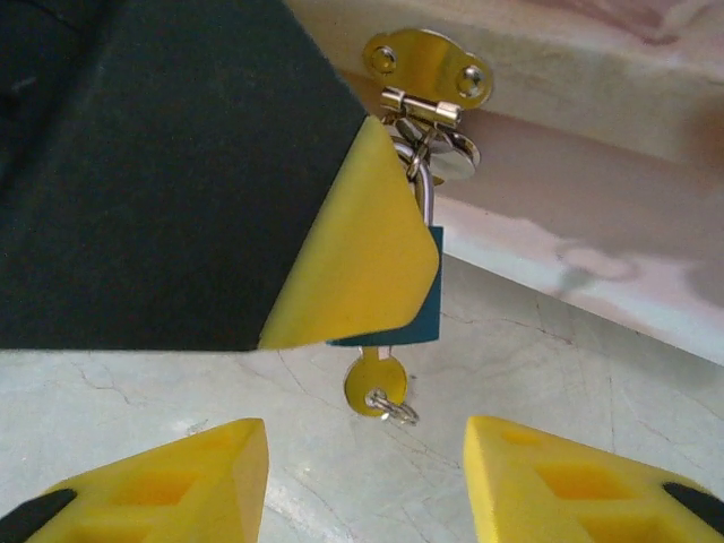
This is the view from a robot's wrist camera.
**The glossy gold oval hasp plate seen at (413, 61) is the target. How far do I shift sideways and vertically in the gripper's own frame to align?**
Right 0.3 inches and up 2.8 inches.

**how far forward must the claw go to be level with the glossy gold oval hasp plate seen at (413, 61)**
~0.7 inches.

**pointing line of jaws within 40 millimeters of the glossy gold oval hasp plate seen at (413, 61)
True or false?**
False.

